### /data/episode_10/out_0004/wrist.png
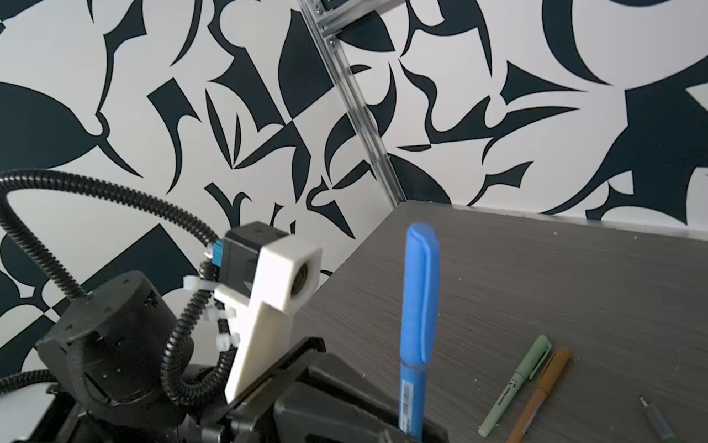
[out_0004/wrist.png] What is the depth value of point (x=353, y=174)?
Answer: About 88.6 cm.
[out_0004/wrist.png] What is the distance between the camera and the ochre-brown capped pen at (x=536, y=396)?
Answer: Around 41.9 cm.
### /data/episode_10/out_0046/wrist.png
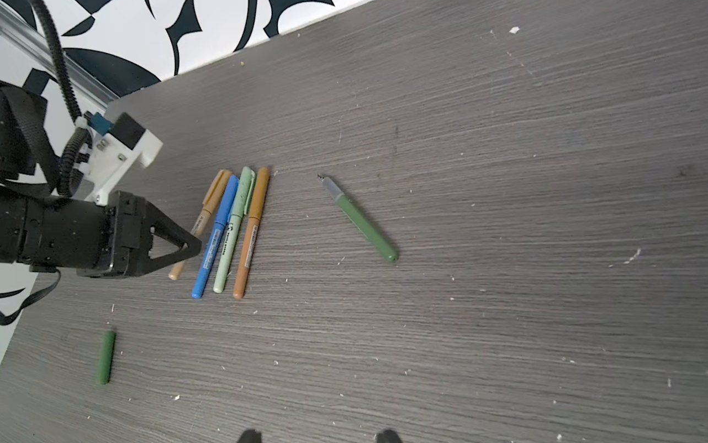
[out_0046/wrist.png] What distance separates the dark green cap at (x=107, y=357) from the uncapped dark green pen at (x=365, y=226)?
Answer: About 34.3 cm apart.
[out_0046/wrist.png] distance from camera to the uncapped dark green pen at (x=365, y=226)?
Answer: I'd say 32.6 cm.
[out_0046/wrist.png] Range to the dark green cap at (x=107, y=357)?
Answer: Around 40.7 cm.
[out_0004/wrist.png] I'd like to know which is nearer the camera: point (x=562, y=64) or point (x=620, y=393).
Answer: Going with point (x=620, y=393).
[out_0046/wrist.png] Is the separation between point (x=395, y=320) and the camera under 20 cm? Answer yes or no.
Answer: no
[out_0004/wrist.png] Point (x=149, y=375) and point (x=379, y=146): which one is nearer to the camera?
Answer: Point (x=149, y=375), it seems.
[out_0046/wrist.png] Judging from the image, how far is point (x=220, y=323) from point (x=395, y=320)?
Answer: It's about 18.6 cm.
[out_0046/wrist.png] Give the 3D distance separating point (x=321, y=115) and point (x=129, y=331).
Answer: Just about 33.0 cm.
